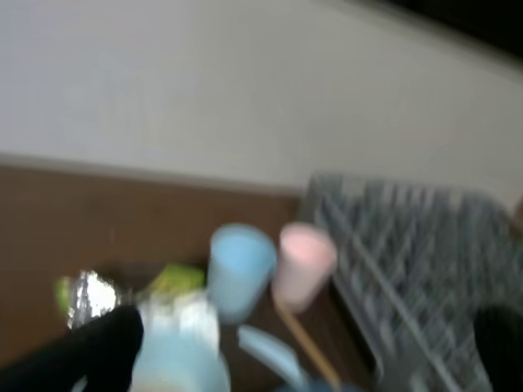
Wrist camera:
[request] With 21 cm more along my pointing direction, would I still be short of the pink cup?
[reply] yes
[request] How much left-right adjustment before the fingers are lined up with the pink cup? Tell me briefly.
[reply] Something like 0.5 cm to the left.
